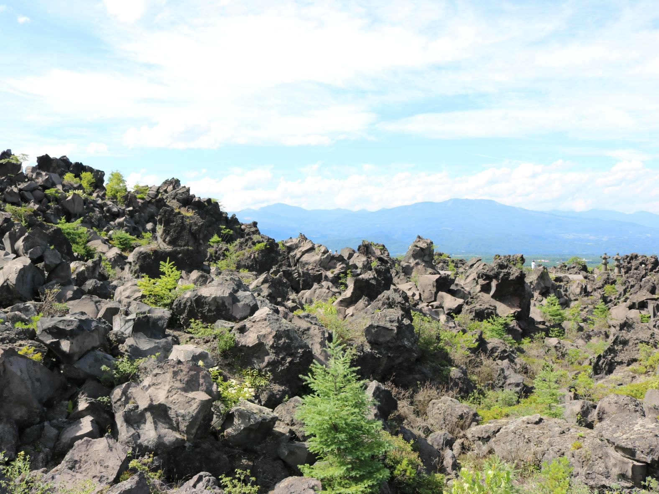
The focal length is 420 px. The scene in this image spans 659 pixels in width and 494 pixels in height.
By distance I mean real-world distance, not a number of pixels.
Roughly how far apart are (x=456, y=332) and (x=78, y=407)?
64.1ft

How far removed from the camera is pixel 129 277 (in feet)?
73.3

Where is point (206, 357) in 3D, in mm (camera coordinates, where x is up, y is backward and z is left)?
(-3227, -12093, 3578)

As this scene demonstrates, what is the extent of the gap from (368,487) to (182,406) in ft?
14.5

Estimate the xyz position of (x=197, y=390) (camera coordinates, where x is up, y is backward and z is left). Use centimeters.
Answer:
(-338, -982, 312)

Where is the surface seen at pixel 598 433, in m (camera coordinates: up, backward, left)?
(-5.28, -12.09, -7.60)

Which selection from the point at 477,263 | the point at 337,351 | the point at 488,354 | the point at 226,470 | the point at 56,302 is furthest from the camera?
the point at 477,263

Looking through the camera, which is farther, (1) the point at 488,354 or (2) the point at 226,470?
(1) the point at 488,354

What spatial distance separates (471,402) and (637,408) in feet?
22.3

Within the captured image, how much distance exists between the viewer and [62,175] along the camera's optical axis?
47.9 meters

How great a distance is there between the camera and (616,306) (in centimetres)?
4048

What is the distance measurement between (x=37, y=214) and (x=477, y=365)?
33.8m

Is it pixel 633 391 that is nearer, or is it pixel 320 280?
pixel 633 391

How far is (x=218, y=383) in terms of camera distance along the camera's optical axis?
1125 cm

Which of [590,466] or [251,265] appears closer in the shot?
[590,466]

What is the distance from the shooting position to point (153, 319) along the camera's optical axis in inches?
509

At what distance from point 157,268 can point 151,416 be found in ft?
52.9

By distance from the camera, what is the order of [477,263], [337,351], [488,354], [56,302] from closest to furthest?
1. [337,351]
2. [56,302]
3. [488,354]
4. [477,263]

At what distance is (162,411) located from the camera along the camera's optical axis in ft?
30.7

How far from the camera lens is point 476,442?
45.0 ft

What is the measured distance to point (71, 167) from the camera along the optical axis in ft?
164

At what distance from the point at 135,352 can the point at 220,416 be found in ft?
10.3

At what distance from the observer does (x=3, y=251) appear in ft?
52.5
